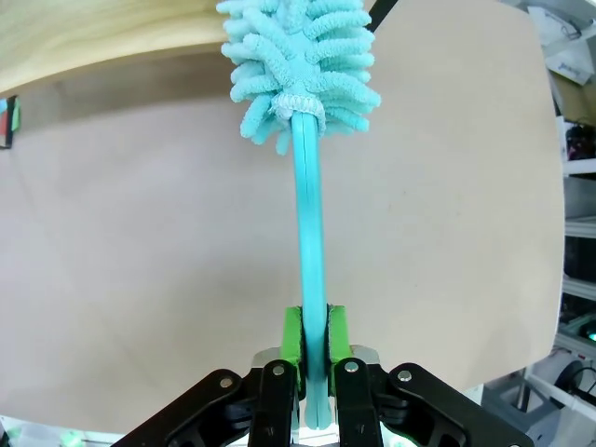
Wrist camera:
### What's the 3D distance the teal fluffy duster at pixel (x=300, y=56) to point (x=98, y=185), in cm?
Straight line: 31.0 cm.

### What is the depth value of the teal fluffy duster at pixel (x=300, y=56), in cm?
Somewhere near 12.4 cm.

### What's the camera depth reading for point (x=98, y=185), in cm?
That's 33.1 cm.

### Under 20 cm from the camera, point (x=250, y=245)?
no

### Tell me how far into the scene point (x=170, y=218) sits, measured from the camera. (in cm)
Maybe 34.8 cm.

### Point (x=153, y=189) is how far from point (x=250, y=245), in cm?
Approximately 12.5 cm.

